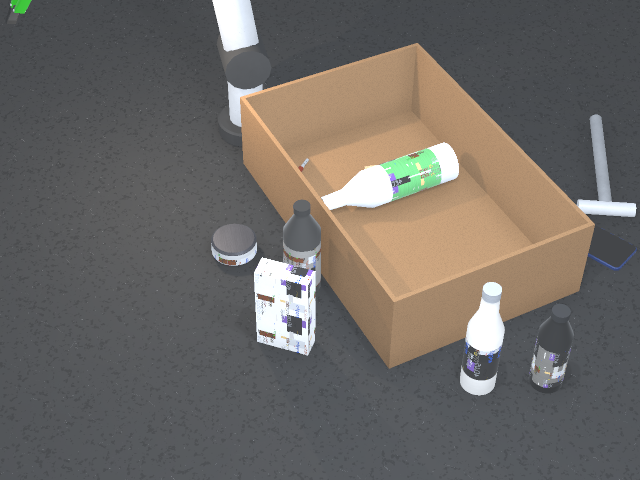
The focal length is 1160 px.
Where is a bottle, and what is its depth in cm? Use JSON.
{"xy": [552, 351], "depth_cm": 187.6}
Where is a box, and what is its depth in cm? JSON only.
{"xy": [285, 305], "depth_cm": 193.4}
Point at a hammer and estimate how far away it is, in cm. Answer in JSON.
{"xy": [603, 179], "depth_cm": 229.8}
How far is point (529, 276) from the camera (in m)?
2.008
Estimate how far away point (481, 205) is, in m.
2.275
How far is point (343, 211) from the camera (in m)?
2.260
